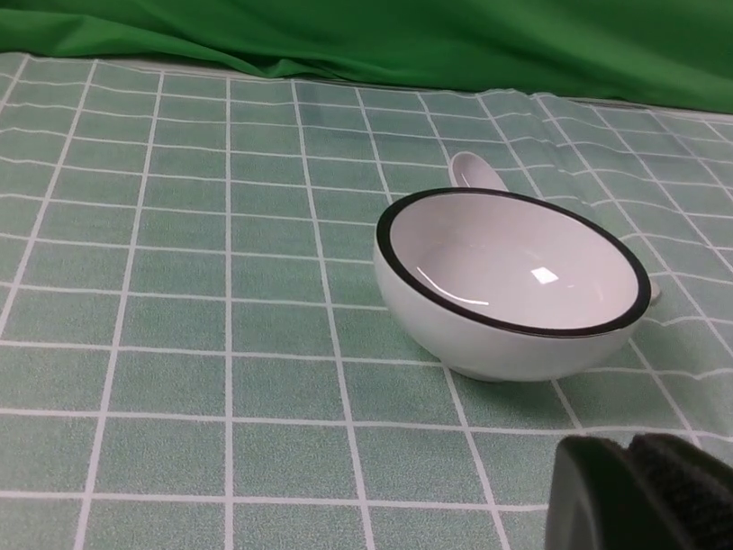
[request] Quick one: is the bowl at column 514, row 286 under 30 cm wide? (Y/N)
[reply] Y
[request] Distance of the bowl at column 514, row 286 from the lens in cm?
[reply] 37.1
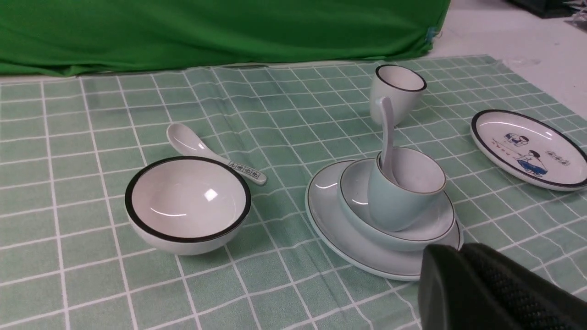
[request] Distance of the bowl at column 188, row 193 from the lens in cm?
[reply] 42.5
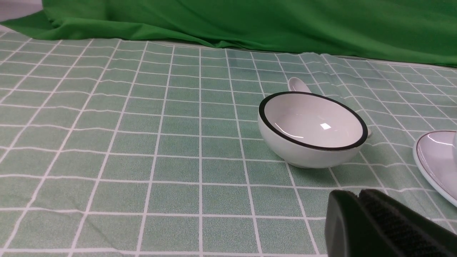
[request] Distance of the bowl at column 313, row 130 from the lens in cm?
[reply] 37.1
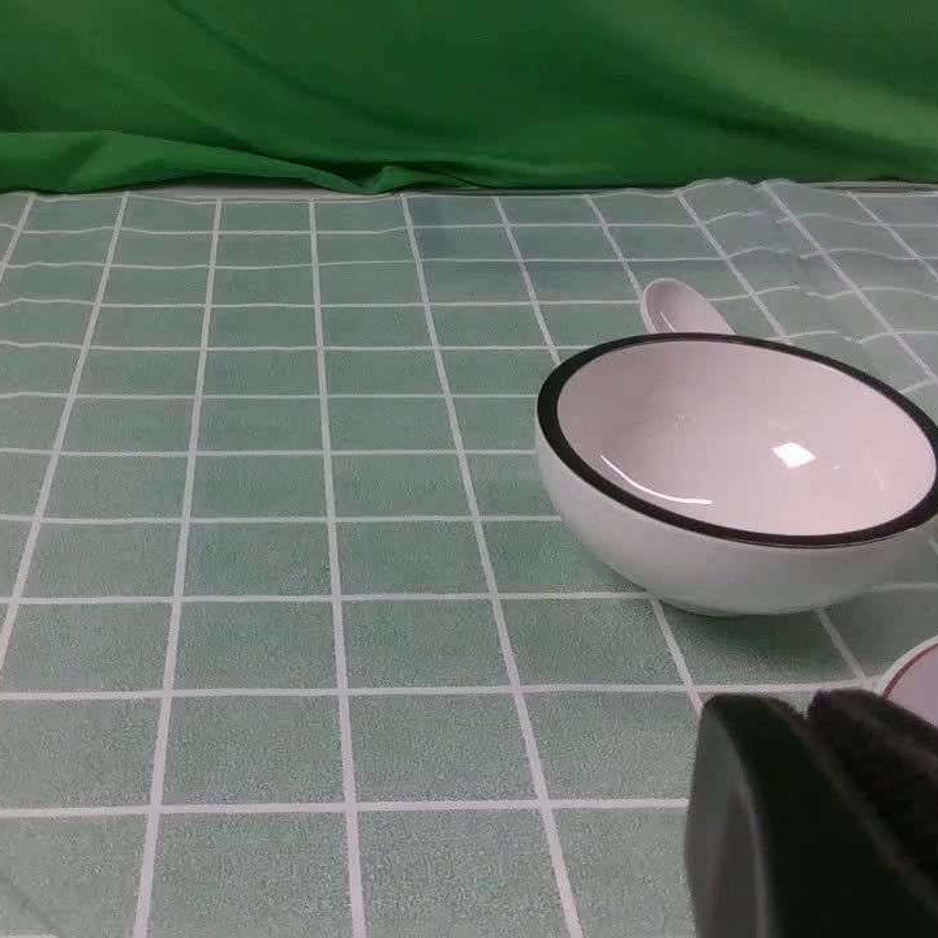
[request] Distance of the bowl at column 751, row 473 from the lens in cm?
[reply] 36.5
